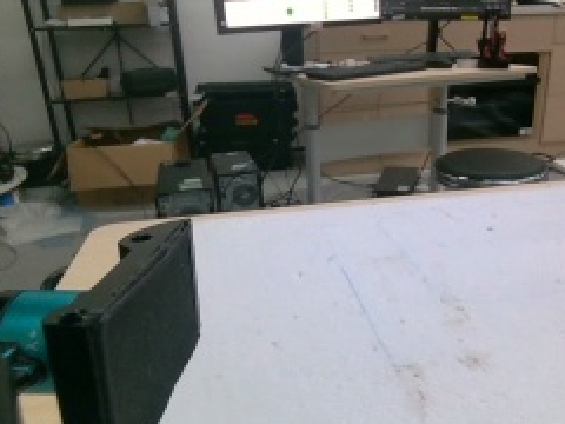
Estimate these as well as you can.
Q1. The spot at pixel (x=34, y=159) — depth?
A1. Roughly 279 cm.

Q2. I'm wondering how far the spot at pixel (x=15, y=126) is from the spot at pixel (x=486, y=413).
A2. ~317 cm

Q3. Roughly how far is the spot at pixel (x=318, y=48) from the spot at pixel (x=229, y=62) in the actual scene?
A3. About 69 cm apart.

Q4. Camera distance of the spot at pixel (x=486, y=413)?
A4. It's 23 cm away.

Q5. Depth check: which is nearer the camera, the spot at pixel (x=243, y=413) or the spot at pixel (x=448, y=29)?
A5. That would be the spot at pixel (x=243, y=413).

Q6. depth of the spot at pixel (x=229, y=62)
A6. It's 301 cm away.

